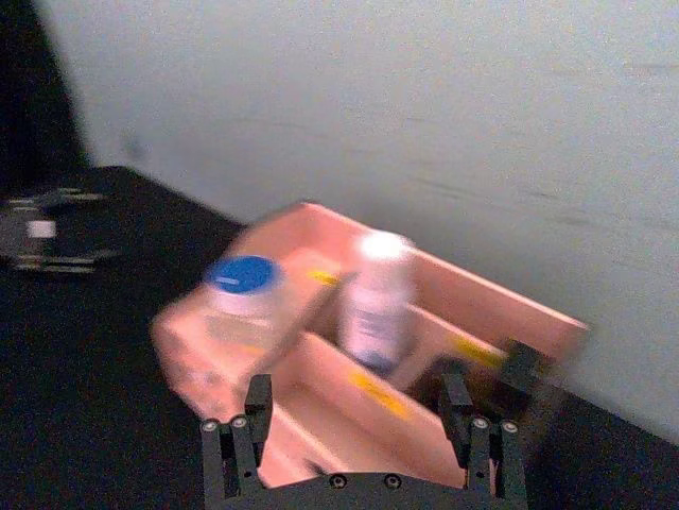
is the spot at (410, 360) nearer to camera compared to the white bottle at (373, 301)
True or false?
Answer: False.
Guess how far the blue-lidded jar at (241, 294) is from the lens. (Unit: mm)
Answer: That's 302 mm.
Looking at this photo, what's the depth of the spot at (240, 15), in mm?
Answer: I'd estimate 485 mm.
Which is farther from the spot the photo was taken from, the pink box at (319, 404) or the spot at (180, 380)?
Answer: The spot at (180, 380) is the farther one.
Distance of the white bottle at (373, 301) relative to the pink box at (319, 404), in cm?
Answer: approx 11.8 cm
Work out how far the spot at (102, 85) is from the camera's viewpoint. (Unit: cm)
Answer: 77.6 cm, roughly.
